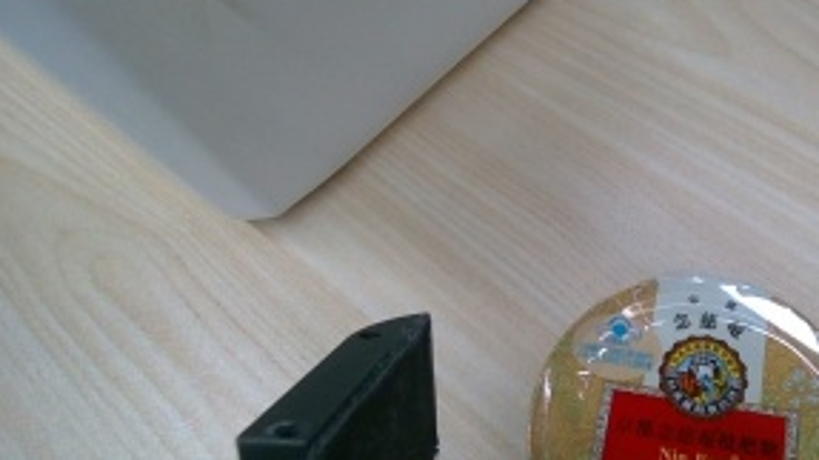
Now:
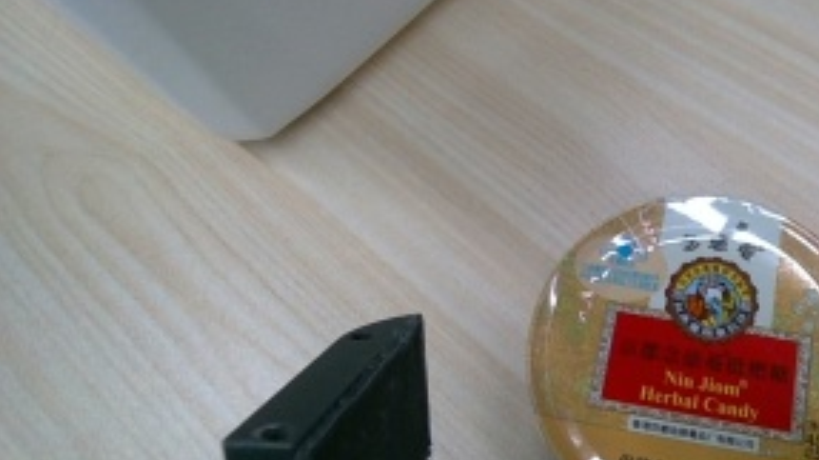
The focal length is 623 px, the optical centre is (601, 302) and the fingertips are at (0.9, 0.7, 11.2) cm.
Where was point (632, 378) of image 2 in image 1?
[628, 455]
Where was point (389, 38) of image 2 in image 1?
[393, 119]
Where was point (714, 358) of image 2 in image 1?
[707, 435]
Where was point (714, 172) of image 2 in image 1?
[703, 245]
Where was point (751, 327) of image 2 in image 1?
[741, 403]
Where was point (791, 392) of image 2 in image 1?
out of view
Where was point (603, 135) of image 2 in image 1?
[598, 211]
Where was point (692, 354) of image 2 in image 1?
[686, 431]
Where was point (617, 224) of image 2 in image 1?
[612, 304]
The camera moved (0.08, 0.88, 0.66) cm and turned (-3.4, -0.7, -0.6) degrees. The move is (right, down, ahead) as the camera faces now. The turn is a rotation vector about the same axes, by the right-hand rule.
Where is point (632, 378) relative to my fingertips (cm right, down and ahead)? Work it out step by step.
Match in image 1: (628, 455)
Lens distortion: small
Corrected for the turn = (628, 455) rotated by (3.4, 0.7, 0.6) degrees = (634, 417)
Parallax in y = 417 − 378 = 39 px
Pixels from centre = 417 − 302 = 115 px
Depth = (focal length × move down − pixels from centre × move ahead) / parallax = (623 × 0.88 − 115 × 0.66) / 39 = (548.24 − 75.9) / 39 = 472.34 / 39 = 12.1 cm
Right of the camera = (x − centre x) × depth / focal length = (632 − 601) × 12.1 / 623 = 0.6 cm
Down from the camera = (y − centre y) × depth / focal length = (378 − 302) × 12.1 / 623 = 1.5 cm
Offset = (right, down, depth) − fingertips = (0.6, 1.5, 12.1) − (0.9, 0.7, 11.2) = (-0.3, 0.8, 0.9) cm
Between the fingers? maybe
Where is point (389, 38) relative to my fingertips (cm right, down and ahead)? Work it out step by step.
Match in image 1: (393, 119)
Lens distortion: small
Corrected for the turn = (393, 119) rotated by (3.4, 0.7, 0.6) degrees = (400, 77)
Parallax in y = 77 − 38 = 39 px
Pixels from centre = 77 − 302 = -225 px
Depth = (focal length × move down − pixels from centre × move ahead) / parallax = (623 × 0.88 − (-225) × 0.66) / 39 = (548.24 − (-148.5)) / 39 = 696.74 / 39 = 17.9 cm
Right of the camera = (x − centre x) × depth / focal length = (389 − 601) × 17.9 / 623 = -6.1 cm
Down from the camera = (y − centre y) × depth / focal length = (38 − 302) × 17.9 / 623 = -7.6 cm
Offset = (right, down, depth) − fingertips = (-6.1, -7.6, 17.9) − (0.9, 0.7, 11.2) = (-7.0, -8.3, 6.7) cm
Between the fingers? no
